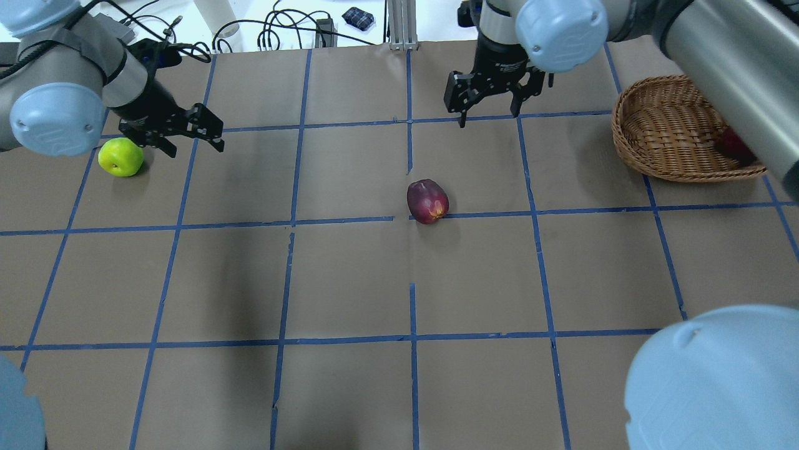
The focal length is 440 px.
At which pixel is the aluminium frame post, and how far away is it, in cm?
(402, 26), 100.0 cm
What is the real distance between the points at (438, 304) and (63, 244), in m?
0.78
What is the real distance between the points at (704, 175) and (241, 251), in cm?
90.8
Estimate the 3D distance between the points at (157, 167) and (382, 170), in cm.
50.3
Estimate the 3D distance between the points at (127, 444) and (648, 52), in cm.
133.6
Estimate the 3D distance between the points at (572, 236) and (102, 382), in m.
0.91
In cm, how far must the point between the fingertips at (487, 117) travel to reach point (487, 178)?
20.6
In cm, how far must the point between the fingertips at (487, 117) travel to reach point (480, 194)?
20.8
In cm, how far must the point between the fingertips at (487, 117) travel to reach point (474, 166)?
21.1
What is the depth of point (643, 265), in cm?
82.2
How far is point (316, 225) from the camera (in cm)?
89.1
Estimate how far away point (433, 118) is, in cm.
98.4
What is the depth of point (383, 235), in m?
0.87
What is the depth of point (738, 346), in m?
0.19
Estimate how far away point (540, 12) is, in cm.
40.3
